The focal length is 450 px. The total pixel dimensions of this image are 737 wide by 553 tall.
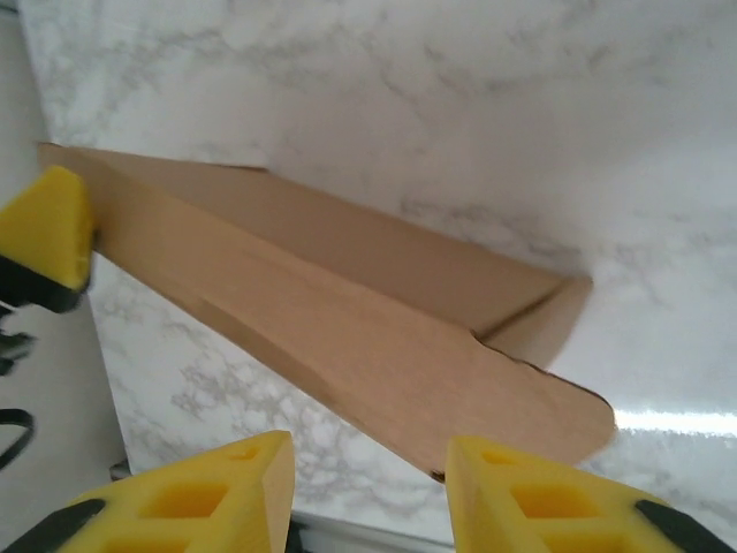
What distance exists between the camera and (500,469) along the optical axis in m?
0.07

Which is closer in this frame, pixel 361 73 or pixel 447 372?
pixel 447 372

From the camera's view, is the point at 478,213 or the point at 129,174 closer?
the point at 129,174

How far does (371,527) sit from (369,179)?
297mm

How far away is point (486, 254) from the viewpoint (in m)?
0.28

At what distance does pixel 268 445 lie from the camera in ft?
0.27

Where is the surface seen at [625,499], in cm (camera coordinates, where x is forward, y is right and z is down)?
(6.4, 3.7, 3.1)

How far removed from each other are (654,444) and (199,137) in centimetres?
45.2

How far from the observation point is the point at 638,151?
24.0 centimetres

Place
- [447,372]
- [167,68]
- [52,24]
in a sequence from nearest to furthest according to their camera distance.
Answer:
[447,372] → [167,68] → [52,24]

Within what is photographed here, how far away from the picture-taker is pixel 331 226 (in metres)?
0.24

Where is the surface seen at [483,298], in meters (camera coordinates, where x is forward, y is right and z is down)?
(0.177, 0.045, 0.007)

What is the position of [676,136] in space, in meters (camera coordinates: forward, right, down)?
(0.230, 0.158, -0.073)

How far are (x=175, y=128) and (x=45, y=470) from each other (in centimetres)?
51.3

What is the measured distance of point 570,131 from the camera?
0.26m

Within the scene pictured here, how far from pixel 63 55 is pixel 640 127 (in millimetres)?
680

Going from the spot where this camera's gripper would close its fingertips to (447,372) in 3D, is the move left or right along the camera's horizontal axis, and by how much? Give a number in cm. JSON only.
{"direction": "right", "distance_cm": 2.4}

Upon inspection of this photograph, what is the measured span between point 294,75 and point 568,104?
218 millimetres

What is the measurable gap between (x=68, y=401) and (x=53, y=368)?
0.05 metres

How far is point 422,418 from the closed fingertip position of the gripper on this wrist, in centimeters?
6.1

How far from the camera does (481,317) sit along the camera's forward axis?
15.4 centimetres

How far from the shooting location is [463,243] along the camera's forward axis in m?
0.30

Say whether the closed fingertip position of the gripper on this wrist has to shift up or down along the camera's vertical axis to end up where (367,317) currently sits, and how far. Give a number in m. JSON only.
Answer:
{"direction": "up", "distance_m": 0.023}

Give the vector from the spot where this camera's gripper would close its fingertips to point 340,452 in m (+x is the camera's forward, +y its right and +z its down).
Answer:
(0.311, -0.026, 0.118)

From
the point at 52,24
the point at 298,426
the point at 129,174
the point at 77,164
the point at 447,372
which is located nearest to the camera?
the point at 447,372

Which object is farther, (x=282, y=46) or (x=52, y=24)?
(x=52, y=24)

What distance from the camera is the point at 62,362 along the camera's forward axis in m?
0.66
